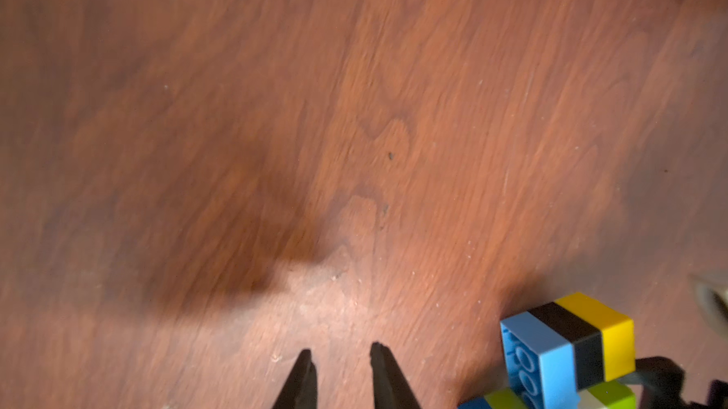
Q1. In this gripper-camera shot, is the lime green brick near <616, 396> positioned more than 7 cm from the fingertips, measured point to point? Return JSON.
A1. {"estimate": true}

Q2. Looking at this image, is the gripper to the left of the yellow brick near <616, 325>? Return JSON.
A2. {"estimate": true}

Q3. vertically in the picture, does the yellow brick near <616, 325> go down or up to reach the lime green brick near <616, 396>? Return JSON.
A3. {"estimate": "down"}

